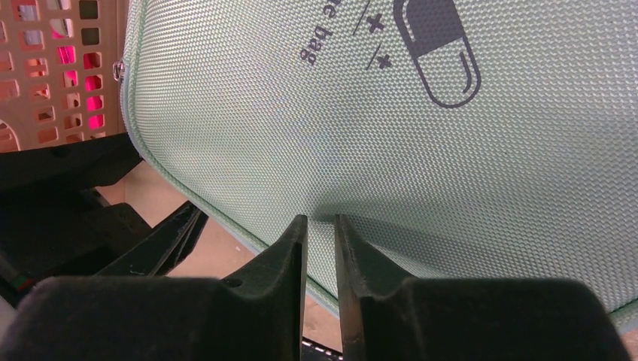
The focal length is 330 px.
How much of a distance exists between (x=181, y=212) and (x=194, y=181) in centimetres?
3.7

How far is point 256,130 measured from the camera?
13.9cm

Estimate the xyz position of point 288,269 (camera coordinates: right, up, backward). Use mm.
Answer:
(-9, -22, -84)

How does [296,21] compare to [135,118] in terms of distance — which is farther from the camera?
[135,118]

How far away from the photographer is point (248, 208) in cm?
16.5

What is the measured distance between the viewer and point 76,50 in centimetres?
25.1

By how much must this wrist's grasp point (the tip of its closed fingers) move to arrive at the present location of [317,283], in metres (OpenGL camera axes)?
(-0.002, -0.034, -0.017)

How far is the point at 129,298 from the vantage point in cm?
3.3

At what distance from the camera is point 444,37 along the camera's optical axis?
94mm

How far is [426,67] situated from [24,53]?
275 mm

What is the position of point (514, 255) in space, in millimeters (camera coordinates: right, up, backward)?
(66, -24, -113)

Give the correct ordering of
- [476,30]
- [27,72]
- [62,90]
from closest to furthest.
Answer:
[476,30] < [27,72] < [62,90]

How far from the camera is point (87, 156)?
0.183 meters

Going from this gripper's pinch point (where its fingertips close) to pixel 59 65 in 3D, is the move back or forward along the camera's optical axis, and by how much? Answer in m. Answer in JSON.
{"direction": "forward", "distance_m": 0.098}

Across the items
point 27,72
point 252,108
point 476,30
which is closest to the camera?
point 476,30

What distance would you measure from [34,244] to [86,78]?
180 millimetres

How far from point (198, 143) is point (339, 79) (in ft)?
0.269

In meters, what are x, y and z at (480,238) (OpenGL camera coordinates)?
(0.055, -0.018, -0.116)

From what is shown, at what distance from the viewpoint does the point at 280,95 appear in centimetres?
12.6

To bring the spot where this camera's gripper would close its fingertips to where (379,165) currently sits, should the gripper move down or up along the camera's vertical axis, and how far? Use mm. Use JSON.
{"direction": "up", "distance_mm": 23}

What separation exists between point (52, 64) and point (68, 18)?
36 millimetres

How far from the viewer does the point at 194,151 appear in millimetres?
162

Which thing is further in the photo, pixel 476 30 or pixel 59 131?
pixel 59 131

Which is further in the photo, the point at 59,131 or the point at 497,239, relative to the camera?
the point at 59,131

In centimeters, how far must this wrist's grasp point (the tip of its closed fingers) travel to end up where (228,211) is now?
5.4

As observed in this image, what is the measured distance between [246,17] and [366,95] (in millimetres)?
52

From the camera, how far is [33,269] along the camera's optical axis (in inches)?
5.76
